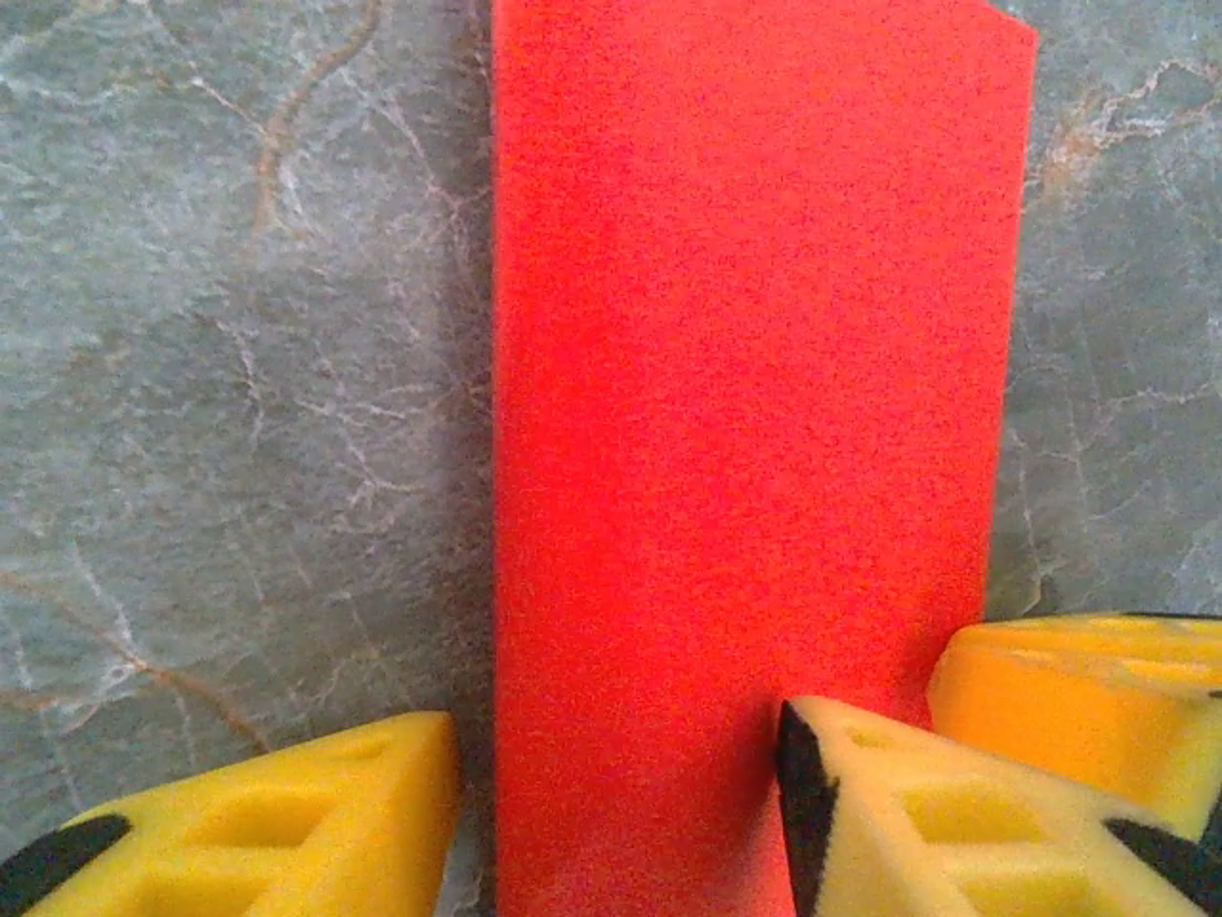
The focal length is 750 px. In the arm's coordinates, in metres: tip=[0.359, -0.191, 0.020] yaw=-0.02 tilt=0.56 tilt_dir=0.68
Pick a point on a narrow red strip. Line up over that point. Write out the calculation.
Narrow red strip: at (745, 383)
Spot straight below the gripper: (602, 729)
Offset right in the image ~ 0.021 m
Offset up in the image ~ 0.044 m
Image right, in the arm's axes = (cos(yaw), sin(yaw)) = (cos(-0.02), sin(-0.02)) = (1.000, -0.020)
Image up, in the arm's axes = (-sin(yaw), cos(yaw)) = (0.020, 1.000)
Move = offset right * image right + offset up * image up = 0.021 * (1.000, -0.020) + 0.044 * (0.020, 1.000) = (0.022, 0.044) m
Goal = tip + move = (0.359, -0.191) + (0.022, 0.044) = (0.381, -0.147) m
Length of the move = sqrt(0.022**2 + 0.044**2) = 0.049 m
Lined up before the move (within 0.02 m)? 0.049 >= 0.02, so no
